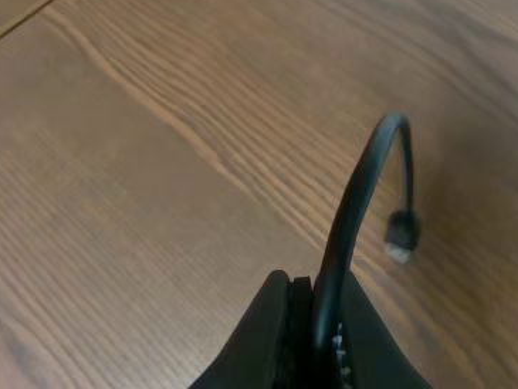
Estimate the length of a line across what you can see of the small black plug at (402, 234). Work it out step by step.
Actual span ≈ 4.1 cm
Opposite edges: (396, 260), (408, 211)
Span in pixels = √((408 − 396)² + (260 − 211)²) = 50 px
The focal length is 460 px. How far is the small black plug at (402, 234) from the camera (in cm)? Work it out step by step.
Depth = focal length × actual span ÷ span in pixels = 460 × 4.1 ÷ 50 = 37.7 cm
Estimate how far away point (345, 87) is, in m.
0.426
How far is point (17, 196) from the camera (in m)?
0.377
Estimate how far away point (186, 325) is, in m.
0.337
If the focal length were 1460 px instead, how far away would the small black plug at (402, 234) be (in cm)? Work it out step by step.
Depth = focal length × actual span ÷ span in pixels = 1460 × 4.1 ÷ 50 = 119.7 cm
